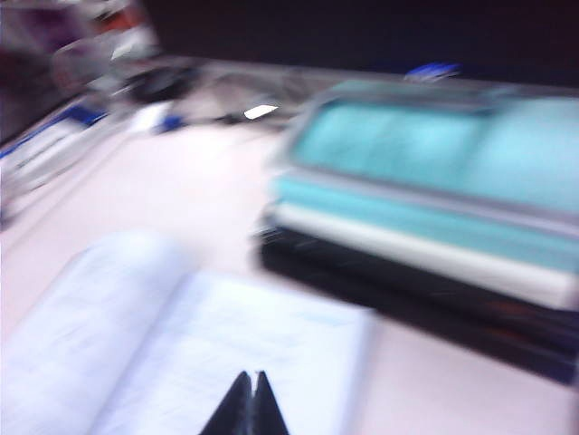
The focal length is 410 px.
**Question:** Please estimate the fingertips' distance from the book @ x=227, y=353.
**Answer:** 28.1cm.

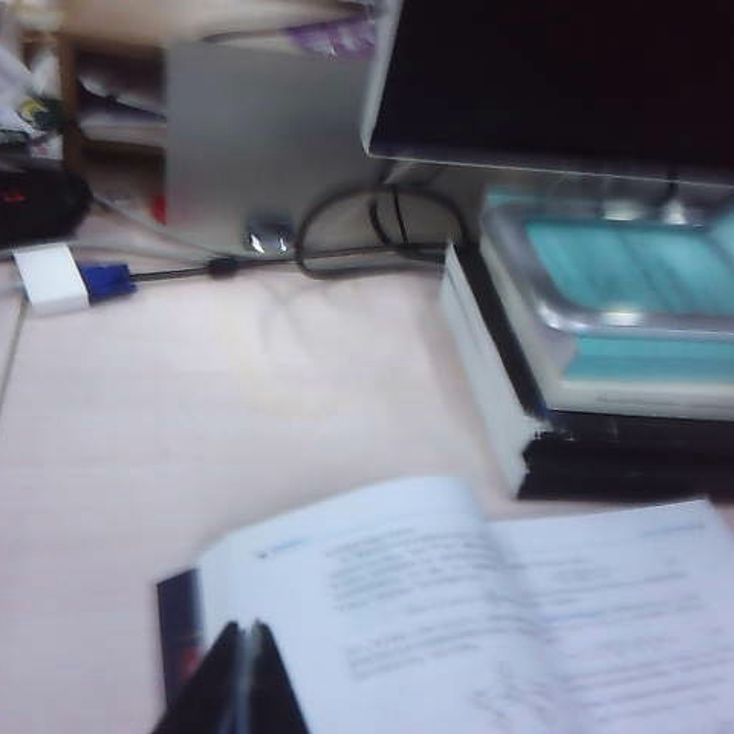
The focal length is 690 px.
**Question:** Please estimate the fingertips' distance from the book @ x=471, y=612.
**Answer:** 23.6cm.

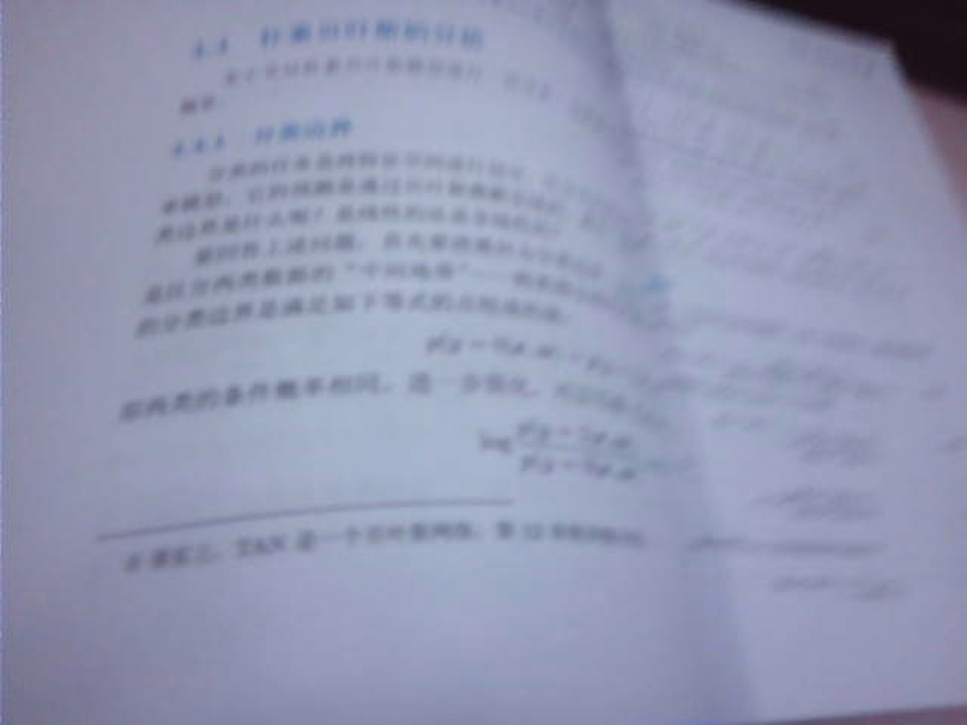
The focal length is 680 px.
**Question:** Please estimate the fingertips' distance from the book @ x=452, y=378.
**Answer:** 3.6cm.

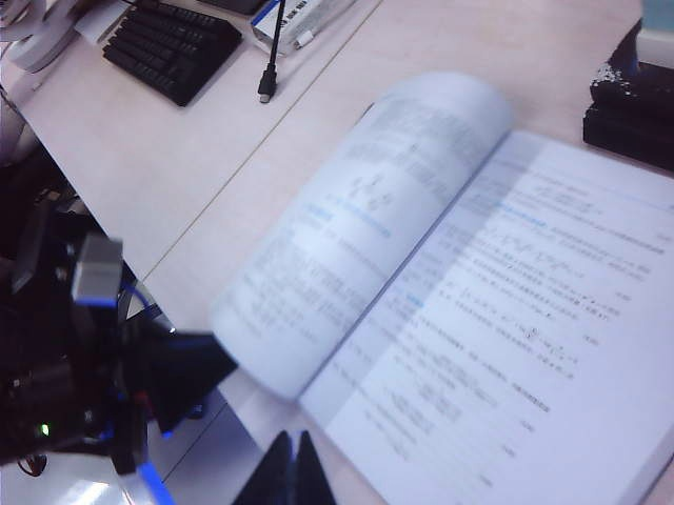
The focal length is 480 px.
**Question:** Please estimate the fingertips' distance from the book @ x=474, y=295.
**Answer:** 24.0cm.

